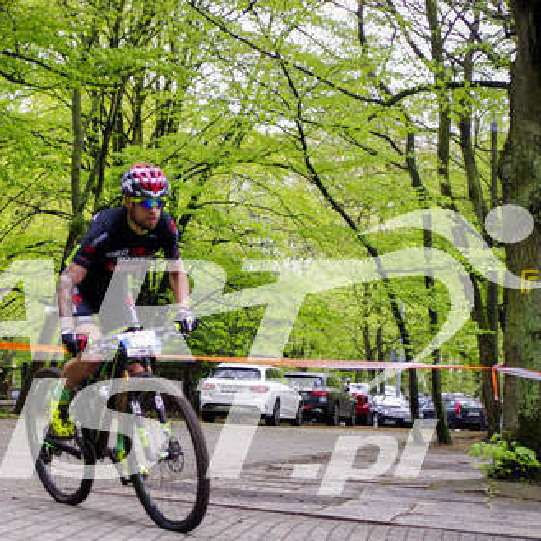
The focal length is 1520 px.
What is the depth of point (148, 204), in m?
7.353
